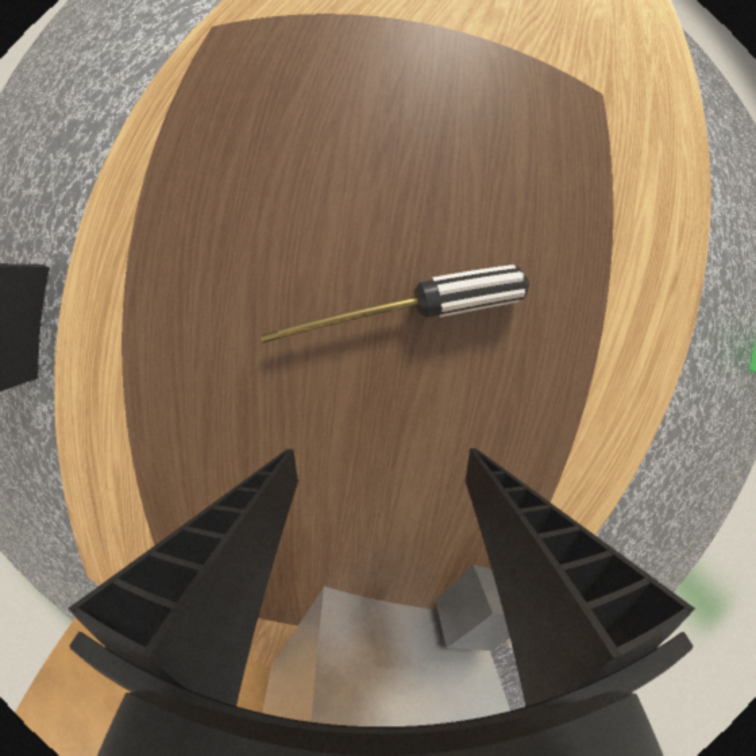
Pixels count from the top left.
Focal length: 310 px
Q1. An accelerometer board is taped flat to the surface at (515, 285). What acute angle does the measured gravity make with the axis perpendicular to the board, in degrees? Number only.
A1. 7

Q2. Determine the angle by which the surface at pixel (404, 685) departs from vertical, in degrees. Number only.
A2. 0

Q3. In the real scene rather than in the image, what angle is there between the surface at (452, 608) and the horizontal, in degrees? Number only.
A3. 90

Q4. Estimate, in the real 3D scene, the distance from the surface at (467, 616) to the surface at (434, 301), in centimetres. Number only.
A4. 22.1

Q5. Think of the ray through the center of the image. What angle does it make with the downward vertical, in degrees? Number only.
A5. 13

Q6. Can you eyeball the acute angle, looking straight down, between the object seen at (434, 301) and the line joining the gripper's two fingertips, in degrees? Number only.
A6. 12

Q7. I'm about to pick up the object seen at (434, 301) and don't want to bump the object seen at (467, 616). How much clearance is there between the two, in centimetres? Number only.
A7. 19.5

